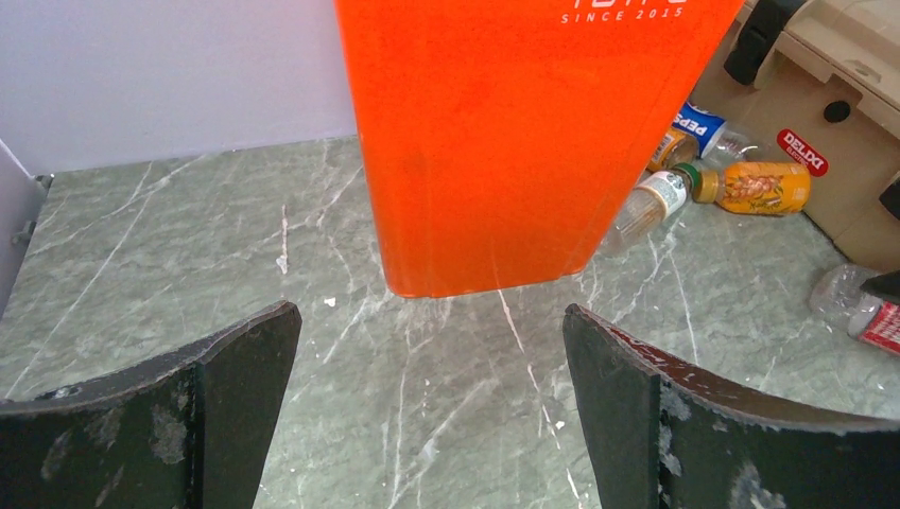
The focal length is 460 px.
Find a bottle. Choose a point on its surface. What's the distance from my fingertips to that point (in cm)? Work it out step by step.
Where the fingertips would meet: at (430, 311), depth ~ 14.9 cm
Bottle: at (758, 188), depth ~ 54.6 cm
Ahead = object depth - fingertip depth = 54.6 - 14.9 = 39.7 cm
Right of the fingertips ~ 37.8 cm
Down from the fingertips ~ -10.1 cm
Distance = sqrt(ahead**2 + right**2 + down**2) = sqrt(39.7**2 + 37.8**2 + (-10.1)**2) = 55.7 cm
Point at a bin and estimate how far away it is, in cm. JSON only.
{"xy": [520, 94], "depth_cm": 29.4}
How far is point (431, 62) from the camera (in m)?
0.264
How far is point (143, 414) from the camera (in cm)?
7.4
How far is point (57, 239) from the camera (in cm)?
51.8
